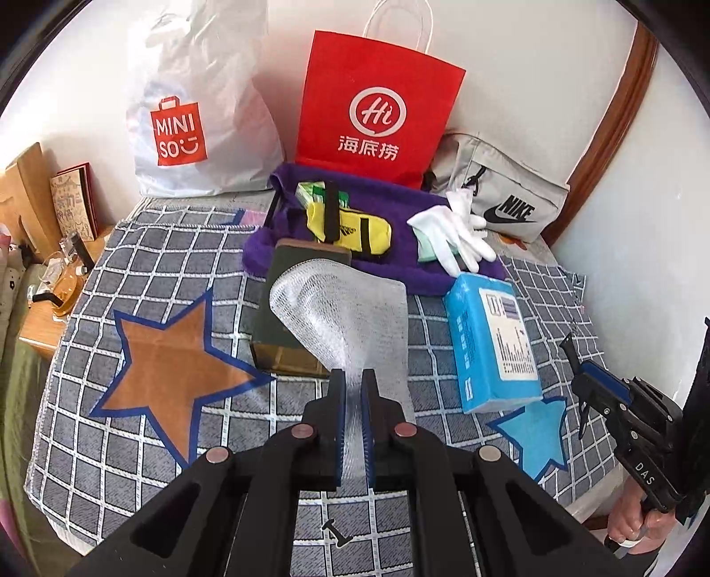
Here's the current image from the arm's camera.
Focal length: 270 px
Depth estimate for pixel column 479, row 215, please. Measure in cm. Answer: 46.9 cm or so.
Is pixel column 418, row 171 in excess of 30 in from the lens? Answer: Nope
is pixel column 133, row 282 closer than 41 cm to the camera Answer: Yep
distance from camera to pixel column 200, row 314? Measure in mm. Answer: 261 mm or so.
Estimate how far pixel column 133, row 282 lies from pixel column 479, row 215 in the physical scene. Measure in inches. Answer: That's roughly 22.9 in.
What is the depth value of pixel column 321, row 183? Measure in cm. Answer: It's about 38.6 cm away.
